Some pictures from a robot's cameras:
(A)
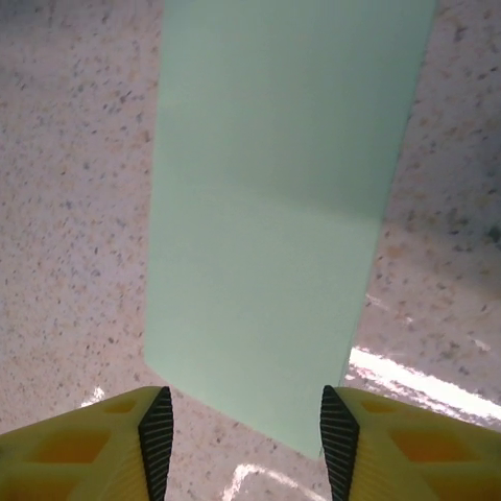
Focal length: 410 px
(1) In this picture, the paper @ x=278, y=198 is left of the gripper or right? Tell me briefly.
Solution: From what I can see, right.
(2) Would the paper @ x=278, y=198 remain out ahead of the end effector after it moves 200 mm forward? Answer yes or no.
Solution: No.
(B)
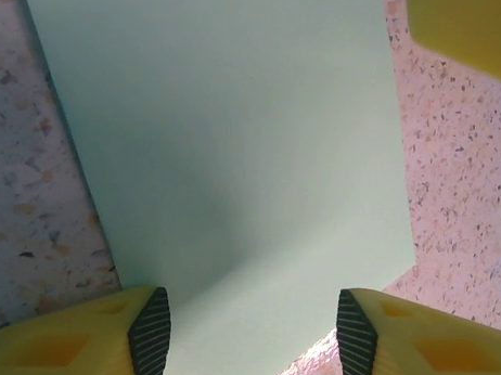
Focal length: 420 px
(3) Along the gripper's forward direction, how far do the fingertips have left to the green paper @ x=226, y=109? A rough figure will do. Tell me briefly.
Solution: The green paper @ x=226, y=109: 26 mm.
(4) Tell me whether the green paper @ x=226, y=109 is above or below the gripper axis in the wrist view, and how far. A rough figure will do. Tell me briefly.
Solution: Shift 36 mm up to line up.
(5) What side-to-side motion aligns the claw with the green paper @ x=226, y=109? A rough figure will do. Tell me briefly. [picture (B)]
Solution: 7 mm to the left, approximately.
